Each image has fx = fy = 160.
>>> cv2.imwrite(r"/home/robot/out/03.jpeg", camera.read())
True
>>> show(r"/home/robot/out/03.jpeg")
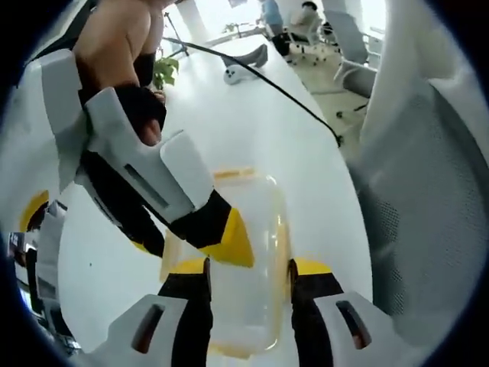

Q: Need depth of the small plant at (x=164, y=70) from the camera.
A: That's 17.4 inches.
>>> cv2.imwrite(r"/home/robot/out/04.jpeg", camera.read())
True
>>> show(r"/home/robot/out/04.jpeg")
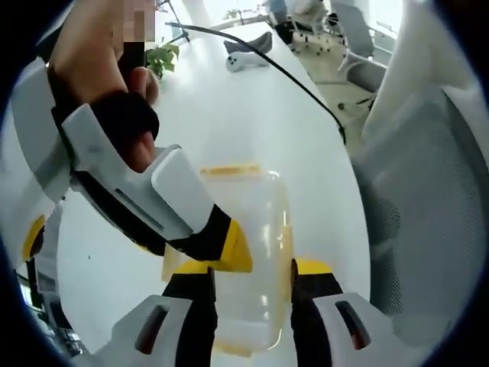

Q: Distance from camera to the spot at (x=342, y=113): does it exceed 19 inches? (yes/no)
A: yes
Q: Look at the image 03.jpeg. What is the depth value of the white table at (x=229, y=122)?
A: I'd say 13.0 inches.
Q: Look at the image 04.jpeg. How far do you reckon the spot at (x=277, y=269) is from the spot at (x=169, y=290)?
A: 5.5 inches or so.
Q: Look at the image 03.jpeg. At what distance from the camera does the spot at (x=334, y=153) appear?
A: Around 9.1 inches.
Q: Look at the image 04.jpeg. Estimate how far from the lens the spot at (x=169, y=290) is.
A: 2.4 inches or so.
